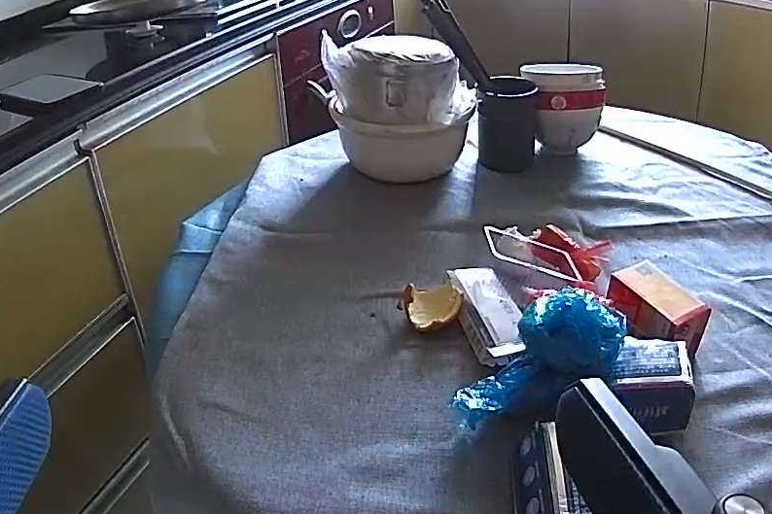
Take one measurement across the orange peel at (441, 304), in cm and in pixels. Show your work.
True size: about 4.9 cm
Edges: (404, 310), (461, 302)
Apparent size = sqrt((461 - 404)^2 + (310 - 302)^2) = 58 px
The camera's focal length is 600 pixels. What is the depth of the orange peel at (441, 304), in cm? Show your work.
Depth = focal length * true size / apparent size = 600 * 4.9 / 58 = 50.7 cm
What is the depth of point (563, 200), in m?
0.64
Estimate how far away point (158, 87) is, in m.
0.72
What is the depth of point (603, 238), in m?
0.56
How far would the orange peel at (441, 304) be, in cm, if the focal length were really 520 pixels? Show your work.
Depth = focal length * true size / apparent size = 520 * 4.9 / 58 = 43.9 cm
